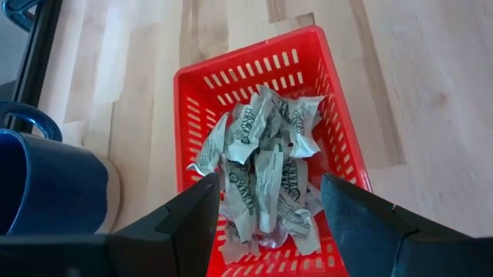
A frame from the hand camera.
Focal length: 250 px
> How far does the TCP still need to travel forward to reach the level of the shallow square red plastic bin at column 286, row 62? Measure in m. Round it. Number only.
0.10
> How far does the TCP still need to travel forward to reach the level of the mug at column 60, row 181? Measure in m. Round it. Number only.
0.07
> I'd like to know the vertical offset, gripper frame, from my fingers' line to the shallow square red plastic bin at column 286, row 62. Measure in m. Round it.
up by 0.05
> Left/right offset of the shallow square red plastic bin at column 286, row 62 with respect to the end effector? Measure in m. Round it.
right by 0.02
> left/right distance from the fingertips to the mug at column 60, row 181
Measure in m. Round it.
left by 0.15
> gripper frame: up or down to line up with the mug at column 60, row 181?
down
